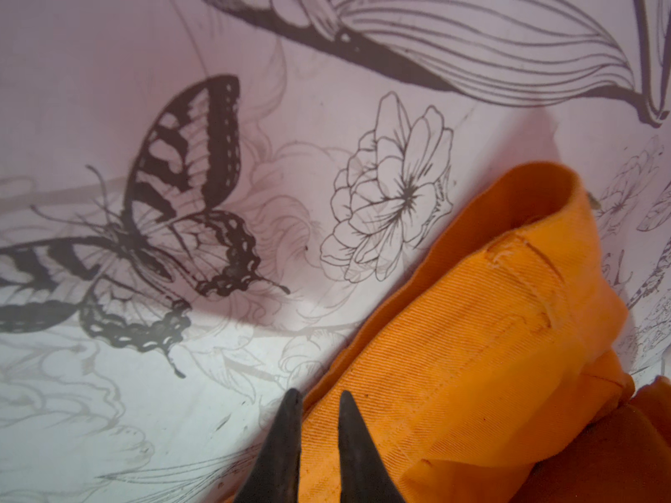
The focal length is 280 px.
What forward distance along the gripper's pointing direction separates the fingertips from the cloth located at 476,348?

Approx. 0.032 m

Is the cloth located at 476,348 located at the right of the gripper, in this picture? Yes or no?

Yes

